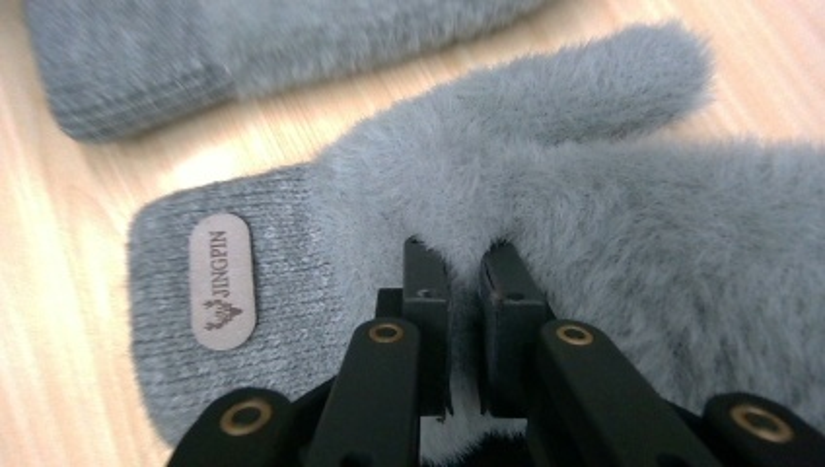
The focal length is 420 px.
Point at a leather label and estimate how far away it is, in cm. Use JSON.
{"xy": [222, 281], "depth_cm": 9.7}
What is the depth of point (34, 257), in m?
0.160
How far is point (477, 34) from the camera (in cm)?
17.0
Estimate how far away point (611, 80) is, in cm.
9.6
